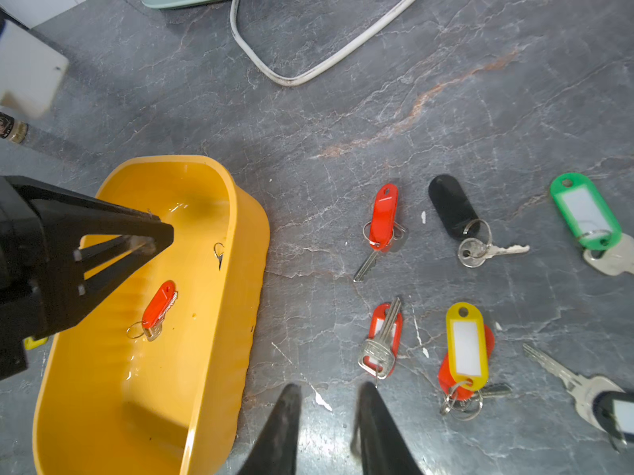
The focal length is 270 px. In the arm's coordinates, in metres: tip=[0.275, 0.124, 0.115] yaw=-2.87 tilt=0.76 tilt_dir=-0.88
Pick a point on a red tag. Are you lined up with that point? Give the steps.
Red tag: pixel (386, 202)
Going straight down, the gripper lands at: (384, 343)
Offset right in the image ≈ 0.006 m
Offset up in the image ≈ 0.096 m
Image right, in the arm's axes = (cos(yaw), sin(yaw)) = (cos(-2.87), sin(-2.87)) = (-0.963, -0.268)
Image up, in the arm's axes = (-sin(yaw), cos(yaw)) = (0.268, -0.963)
Move = offset right * image right + offset up * image up = 0.006 * (-0.963, -0.268) + 0.096 * (0.268, -0.963) = (0.020, -0.094) m
Goal = tip + move = (0.275, 0.124) + (0.020, -0.094) = (0.295, 0.030) m
Distance to move = sqrt(0.020^2 + (-0.094)^2) = 0.096 m
Lined up (within 0.02 m)? 0.096 >= 0.02, so no
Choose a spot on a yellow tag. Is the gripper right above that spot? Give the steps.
Yellow tag: pixel (468, 354)
Going straight down, the gripper lands at: (384, 343)
Offset right in the image ≈ 0.053 m
Offset up in the image ≈ -0.002 m
Image right, in the arm's axes = (cos(yaw), sin(yaw)) = (cos(-2.87), sin(-2.87)) = (-0.963, -0.268)
Image up, in the arm's axes = (-sin(yaw), cos(yaw)) = (0.268, -0.963)
Move = offset right * image right + offset up * image up = 0.053 * (-0.963, -0.268) + (-0.002) * (0.268, -0.963) = (-0.052, -0.012) m
Goal = tip + move = (0.275, 0.124) + (-0.052, -0.012) = (0.223, 0.112) m
Distance to move = sqrt((-0.052)^2 + (-0.012)^2) = 0.053 m
Lined up (within 0.02 m)? 0.053 >= 0.02, so no
